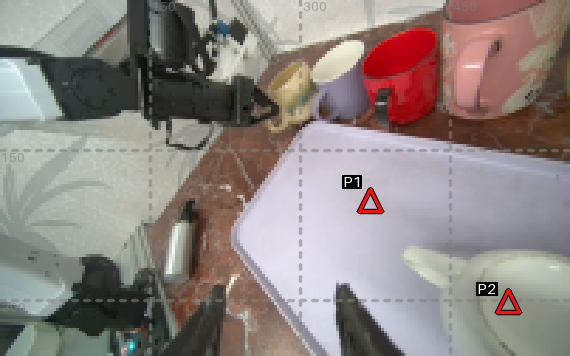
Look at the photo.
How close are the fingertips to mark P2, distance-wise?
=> 11.3cm
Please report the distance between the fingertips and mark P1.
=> 21.4cm
